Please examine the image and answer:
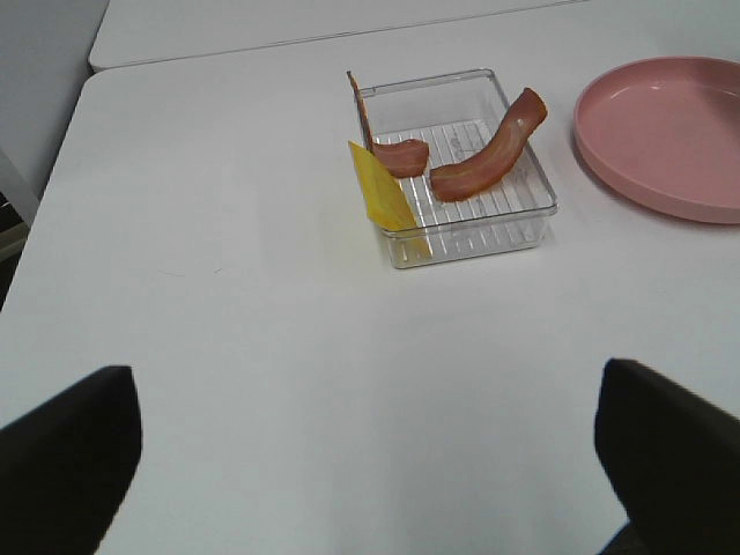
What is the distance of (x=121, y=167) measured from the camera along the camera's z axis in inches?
22.39

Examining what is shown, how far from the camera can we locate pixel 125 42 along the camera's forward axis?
2.389 ft

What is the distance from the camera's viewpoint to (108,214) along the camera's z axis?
0.526m

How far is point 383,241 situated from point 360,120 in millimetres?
117

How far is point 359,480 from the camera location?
35.2 cm

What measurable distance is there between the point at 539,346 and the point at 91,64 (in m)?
0.619

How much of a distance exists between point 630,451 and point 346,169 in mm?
452

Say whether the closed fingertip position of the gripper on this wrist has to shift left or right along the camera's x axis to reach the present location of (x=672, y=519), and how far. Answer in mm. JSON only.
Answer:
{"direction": "right", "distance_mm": 51}

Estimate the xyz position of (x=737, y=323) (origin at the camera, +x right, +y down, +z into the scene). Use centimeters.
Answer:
(25.7, 4.9, 40.1)

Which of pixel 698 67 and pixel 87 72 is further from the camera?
pixel 87 72

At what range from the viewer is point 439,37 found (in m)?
0.674

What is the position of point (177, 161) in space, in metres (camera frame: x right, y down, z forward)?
(-0.188, -0.090, 0.567)

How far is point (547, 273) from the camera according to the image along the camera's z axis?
0.442 meters

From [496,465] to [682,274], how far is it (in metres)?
0.210

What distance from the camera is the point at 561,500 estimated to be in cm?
33.5

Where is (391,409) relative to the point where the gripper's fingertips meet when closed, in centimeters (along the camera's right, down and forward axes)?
(1.6, 7.3, 26.0)

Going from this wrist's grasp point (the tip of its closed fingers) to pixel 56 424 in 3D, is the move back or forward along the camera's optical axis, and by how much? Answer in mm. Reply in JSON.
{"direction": "back", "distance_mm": 30}

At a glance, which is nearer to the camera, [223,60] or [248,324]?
[248,324]

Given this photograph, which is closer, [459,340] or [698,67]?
[459,340]

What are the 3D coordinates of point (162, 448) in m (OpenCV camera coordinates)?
(-0.135, 0.128, 0.377)

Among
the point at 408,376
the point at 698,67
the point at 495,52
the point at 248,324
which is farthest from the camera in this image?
the point at 495,52

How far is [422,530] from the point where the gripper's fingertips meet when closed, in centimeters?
24.8

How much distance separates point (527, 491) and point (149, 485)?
232 millimetres

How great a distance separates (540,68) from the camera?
24.24 inches

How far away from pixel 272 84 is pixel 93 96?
0.676 ft

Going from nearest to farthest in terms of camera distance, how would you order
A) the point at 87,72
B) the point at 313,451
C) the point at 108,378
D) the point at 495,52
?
1. the point at 108,378
2. the point at 313,451
3. the point at 495,52
4. the point at 87,72

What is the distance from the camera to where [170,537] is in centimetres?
34.0
